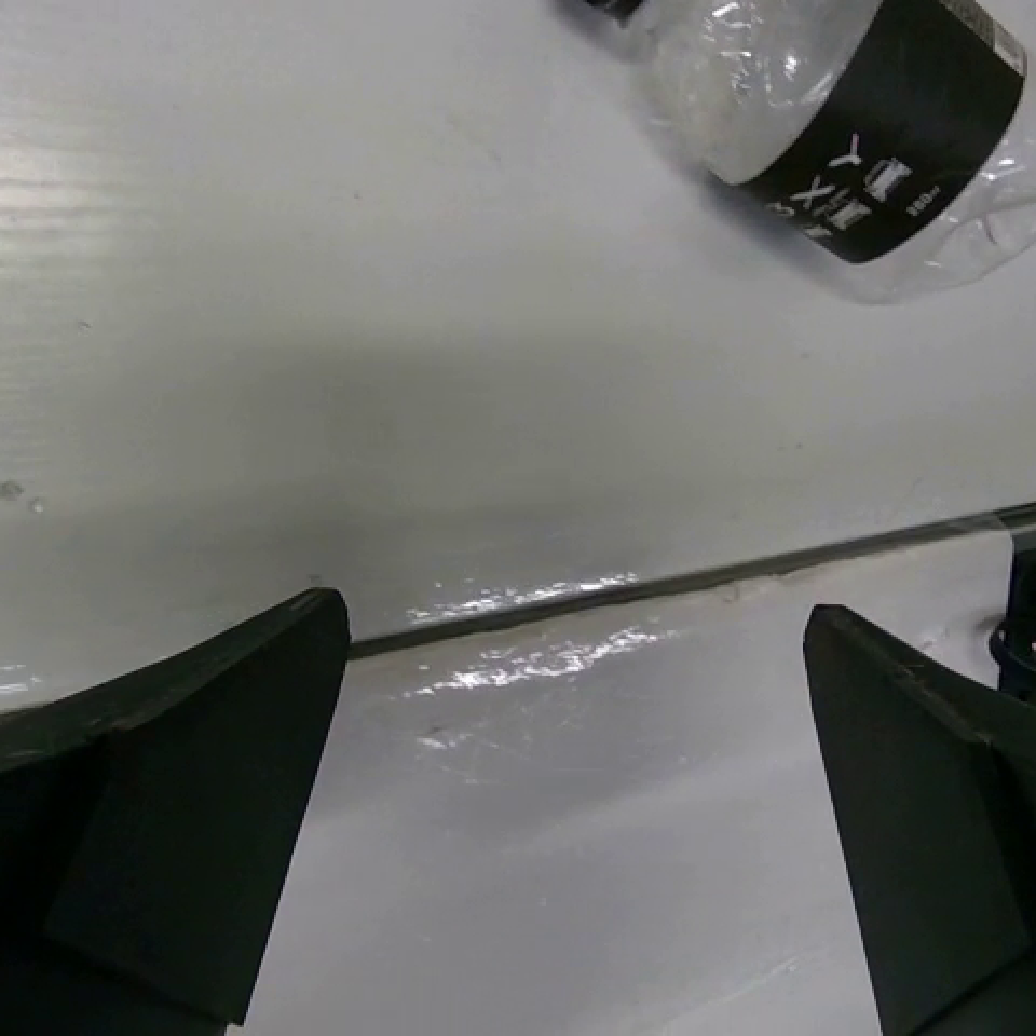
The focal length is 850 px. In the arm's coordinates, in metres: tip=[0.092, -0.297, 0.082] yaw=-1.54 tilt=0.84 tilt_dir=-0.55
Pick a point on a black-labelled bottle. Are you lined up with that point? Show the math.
Black-labelled bottle: pixel (864, 111)
Going straight down, the gripper lands at: (430, 540)
Gap right in the image ≈ 0.082 m
Gap up in the image ≈ 0.098 m
Image right, in the arm's axes = (cos(yaw), sin(yaw)) = (cos(-1.54), sin(-1.54)) = (0.031, -1.000)
Image up, in the arm's axes = (-sin(yaw), cos(yaw)) = (1.000, 0.031)
Move = gap right * image right + gap up * image up = 0.082 * (0.031, -1.000) + 0.098 * (1.000, 0.031) = (0.101, -0.079) m
New position = tip + move = (0.092, -0.297) + (0.101, -0.079) = (0.193, -0.376) m
Distance to move = sqrt(0.101^2 + (-0.079)^2) = 0.128 m
Lined up (within 0.02 m)? 0.128 >= 0.02, so no
